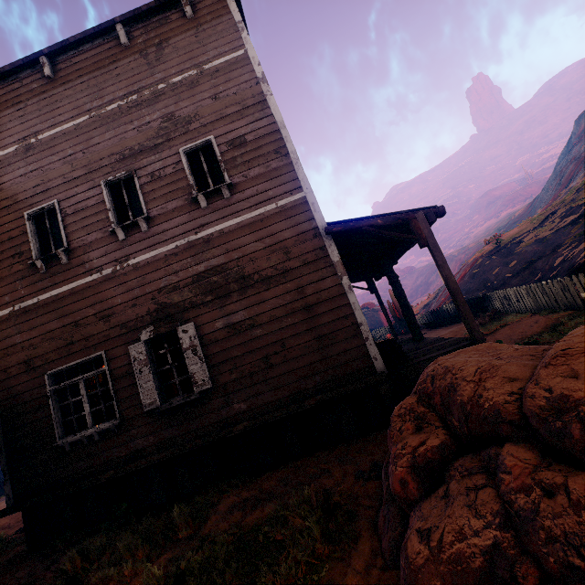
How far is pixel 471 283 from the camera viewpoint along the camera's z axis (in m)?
19.5

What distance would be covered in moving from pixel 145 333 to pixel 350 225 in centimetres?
481

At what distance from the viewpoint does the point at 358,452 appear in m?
4.86

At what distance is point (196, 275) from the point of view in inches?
248

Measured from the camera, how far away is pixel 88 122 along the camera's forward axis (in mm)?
7184

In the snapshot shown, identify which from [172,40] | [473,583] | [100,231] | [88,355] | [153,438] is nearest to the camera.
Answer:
[473,583]

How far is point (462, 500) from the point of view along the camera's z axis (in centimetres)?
185

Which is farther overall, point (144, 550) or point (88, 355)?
point (88, 355)

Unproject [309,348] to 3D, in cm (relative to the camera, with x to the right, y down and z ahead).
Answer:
(33, 111, 579)

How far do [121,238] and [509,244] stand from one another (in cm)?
2235

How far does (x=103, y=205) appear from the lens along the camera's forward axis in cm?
679

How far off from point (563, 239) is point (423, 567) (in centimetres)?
1993

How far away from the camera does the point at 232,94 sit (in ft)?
22.6

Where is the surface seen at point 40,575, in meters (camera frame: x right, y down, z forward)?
(-3.99, 4.48, 4.63)

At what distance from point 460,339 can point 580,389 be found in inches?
195

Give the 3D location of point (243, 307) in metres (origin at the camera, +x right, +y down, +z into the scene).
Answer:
(-1.01, 0.31, 6.06)

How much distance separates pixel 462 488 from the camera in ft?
6.41

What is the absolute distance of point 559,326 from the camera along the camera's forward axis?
7969mm

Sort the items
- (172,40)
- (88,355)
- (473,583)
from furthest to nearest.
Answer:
(172,40), (88,355), (473,583)

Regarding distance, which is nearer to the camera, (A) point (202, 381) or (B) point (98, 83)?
(A) point (202, 381)

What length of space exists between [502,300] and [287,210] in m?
11.6

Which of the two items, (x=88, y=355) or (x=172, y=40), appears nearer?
(x=88, y=355)

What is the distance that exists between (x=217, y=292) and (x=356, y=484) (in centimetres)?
421
